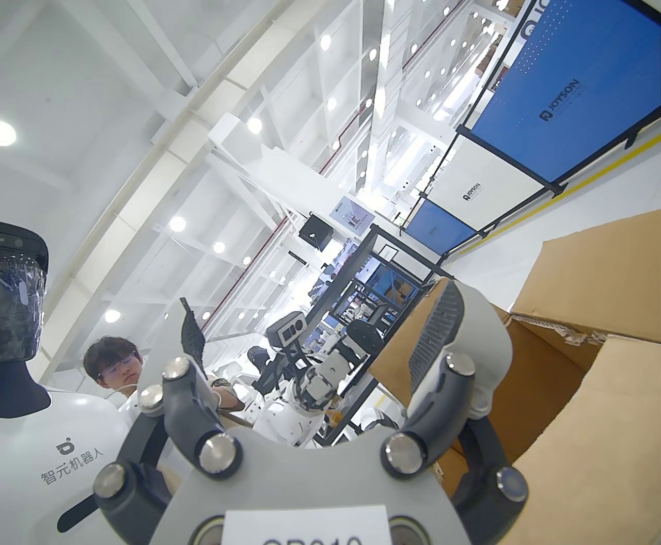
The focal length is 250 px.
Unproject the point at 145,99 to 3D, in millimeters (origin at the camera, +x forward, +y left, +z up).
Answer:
(3191, 2356, 2267)

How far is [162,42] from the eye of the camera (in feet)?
9.201

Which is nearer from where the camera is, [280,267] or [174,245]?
[174,245]

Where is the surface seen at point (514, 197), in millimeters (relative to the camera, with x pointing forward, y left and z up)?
(2541, -2036, 742)

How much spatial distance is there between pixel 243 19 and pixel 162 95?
162.3 cm

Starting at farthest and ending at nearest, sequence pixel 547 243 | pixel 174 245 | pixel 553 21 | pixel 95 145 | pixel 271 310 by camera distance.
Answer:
1. pixel 271 310
2. pixel 174 245
3. pixel 95 145
4. pixel 553 21
5. pixel 547 243

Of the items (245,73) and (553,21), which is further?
(245,73)

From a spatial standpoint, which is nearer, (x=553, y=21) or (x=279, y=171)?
(x=553, y=21)

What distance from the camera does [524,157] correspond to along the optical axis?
7.014ft

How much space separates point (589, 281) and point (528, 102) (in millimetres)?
2370

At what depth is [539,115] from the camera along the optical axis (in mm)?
1778

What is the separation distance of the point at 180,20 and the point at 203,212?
273.3 centimetres

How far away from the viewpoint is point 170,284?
4859 mm

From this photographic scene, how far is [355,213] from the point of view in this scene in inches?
140.77

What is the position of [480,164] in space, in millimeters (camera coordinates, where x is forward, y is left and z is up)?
(2488, -1634, 1062)

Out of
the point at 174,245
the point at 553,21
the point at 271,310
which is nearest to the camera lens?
the point at 553,21

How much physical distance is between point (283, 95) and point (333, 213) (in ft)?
8.054

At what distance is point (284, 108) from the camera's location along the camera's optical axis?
445.4cm

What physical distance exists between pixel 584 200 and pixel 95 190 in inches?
214.23

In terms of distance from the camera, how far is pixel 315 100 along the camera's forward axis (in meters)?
4.864

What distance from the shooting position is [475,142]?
7.603ft

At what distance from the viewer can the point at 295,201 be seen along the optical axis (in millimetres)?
3809

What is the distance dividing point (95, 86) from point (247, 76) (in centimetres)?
182.7
